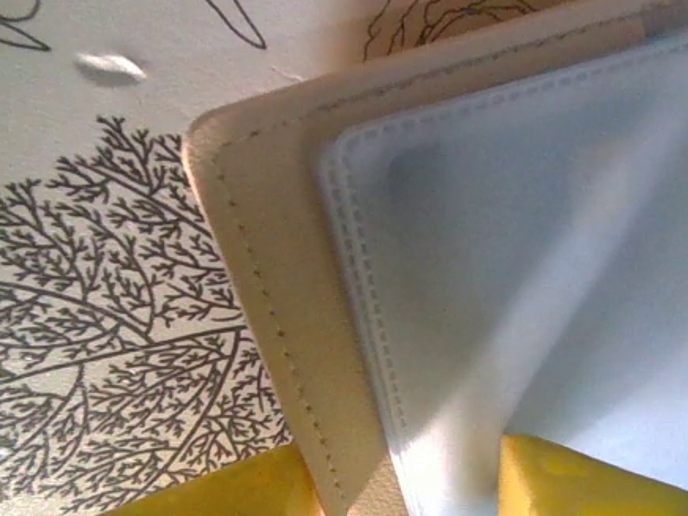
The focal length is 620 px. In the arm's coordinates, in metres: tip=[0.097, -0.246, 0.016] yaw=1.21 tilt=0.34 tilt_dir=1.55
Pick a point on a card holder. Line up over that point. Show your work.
Card holder: at (256, 153)
Spot straight below the gripper: (408, 470)
Gap right in the picture ≈ -0.018 m
Gap up in the picture ≈ 0.052 m
Picture right, in the arm's axes = (cos(yaw), sin(yaw)) = (cos(1.21), sin(1.21)) = (0.353, 0.936)
Picture up, in the arm's axes = (-sin(yaw), cos(yaw)) = (-0.936, 0.353)
Move = gap right × picture right + gap up × picture up = -0.018 × (0.353, 0.936) + 0.052 × (-0.936, 0.353) = (-0.055, 0.002) m
New position = tip + move = (0.097, -0.246) + (-0.055, 0.002) = (0.042, -0.244) m
Distance to move = √((-0.055)² + 0.002²) = 0.055 m
Lined up already (within 0.02 m)? 0.055 ≥ 0.02, so no
